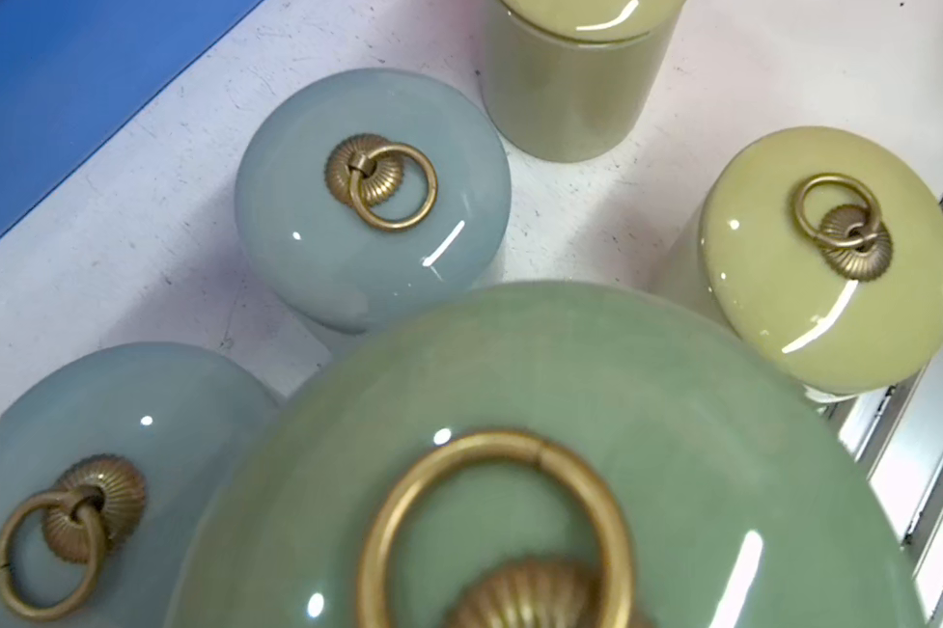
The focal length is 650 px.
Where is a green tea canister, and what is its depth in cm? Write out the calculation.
Location: (519, 485)
Edge pixels: (188, 560), (902, 560)
Apparent size = 902 - 188 = 714 px
True size ~ 7.0 cm
Distance = focal length * true size / apparent size = 650 * 7.0 / 714 = 6.4 cm
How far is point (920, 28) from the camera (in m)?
0.338
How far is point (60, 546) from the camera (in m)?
0.142
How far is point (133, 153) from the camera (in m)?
0.277
